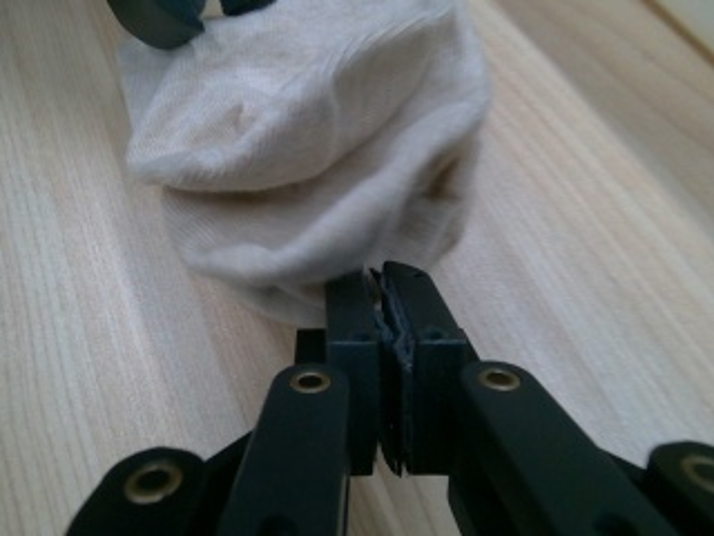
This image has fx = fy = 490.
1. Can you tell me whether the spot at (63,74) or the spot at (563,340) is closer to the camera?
The spot at (563,340), it seems.
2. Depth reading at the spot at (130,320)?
11.4 cm or so.
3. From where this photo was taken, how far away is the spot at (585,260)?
Around 12.5 cm.
